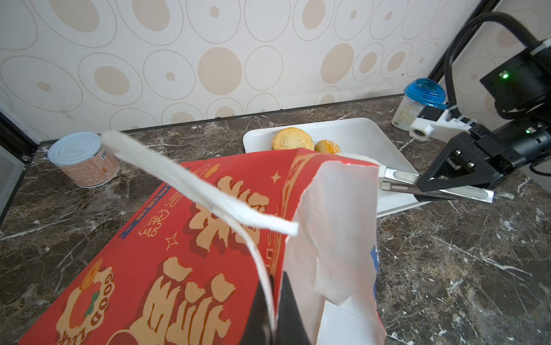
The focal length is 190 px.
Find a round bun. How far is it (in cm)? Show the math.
Position in the image: (291, 138)
Opposite edges: (272, 138), (311, 138)
Apparent span = 311 - 272 = 39 px
True span: about 8.4 cm
Distance = focal length * true span / apparent span = 190 * 8.4 / 39 = 40.9 cm
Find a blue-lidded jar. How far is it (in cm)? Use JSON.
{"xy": [423, 92], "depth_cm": 49.0}
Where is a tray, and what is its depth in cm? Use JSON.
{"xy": [358, 135], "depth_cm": 52.1}
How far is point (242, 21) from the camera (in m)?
0.41
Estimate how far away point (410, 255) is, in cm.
34.6
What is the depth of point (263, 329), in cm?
6.4
